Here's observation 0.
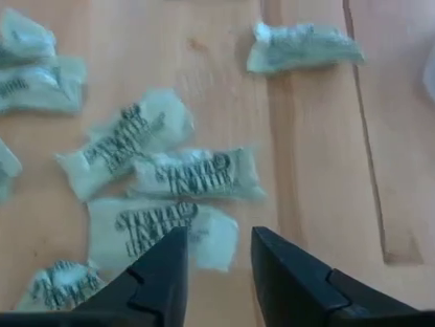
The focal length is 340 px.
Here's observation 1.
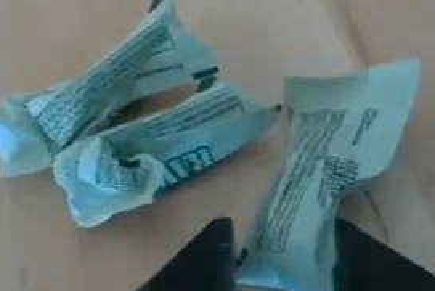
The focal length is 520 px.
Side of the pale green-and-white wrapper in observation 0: left.
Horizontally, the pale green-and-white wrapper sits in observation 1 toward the left.
